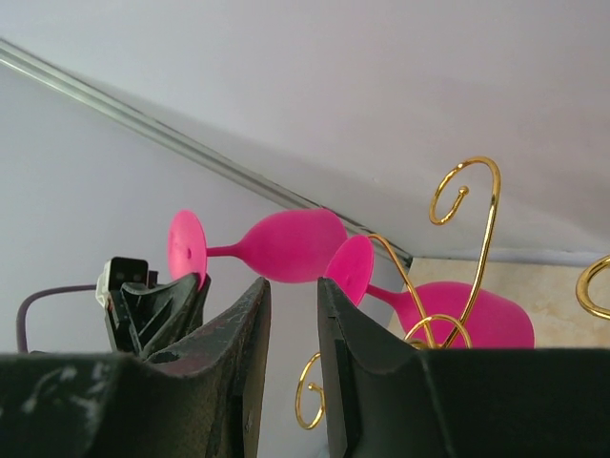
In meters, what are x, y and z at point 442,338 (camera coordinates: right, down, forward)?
(0.082, 0.063, 0.220)

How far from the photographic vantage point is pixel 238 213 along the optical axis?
0.760m

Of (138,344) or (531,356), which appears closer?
(531,356)

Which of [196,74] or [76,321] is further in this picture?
[76,321]

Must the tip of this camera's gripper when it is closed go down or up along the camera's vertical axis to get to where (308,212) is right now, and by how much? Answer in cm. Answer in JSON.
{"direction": "up", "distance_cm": 4.1}

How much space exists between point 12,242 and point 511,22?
2.498 ft

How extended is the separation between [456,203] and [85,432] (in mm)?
231

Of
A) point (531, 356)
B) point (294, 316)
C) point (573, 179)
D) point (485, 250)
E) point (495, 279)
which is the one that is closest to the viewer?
point (531, 356)

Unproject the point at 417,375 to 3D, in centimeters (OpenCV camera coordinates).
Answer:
(1.2, 1.5, 4.0)

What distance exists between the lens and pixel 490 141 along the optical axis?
1.166 ft

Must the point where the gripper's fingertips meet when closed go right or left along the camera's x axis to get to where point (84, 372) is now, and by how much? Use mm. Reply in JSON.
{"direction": "left", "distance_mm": 16}

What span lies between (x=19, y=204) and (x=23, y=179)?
43 millimetres

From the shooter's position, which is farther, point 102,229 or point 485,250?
point 102,229

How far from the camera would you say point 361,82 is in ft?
1.154

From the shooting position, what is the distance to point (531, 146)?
1.104ft

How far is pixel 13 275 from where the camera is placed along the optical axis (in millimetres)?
632

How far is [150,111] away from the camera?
0.665 meters

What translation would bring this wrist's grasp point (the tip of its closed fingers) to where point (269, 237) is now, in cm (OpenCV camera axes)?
(-3.1, -1.5, 21.5)

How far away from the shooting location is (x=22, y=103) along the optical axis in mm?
643

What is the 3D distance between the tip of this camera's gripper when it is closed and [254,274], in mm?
630

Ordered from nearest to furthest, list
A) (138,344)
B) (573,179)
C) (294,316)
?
(138,344)
(573,179)
(294,316)

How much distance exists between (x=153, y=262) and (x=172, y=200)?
123mm

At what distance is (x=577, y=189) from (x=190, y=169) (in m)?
0.620

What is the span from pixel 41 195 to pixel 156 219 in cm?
19.5

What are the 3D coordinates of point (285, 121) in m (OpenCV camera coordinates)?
(-0.026, -0.146, 0.494)

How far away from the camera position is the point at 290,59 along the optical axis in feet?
1.194

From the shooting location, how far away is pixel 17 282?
2.076 feet
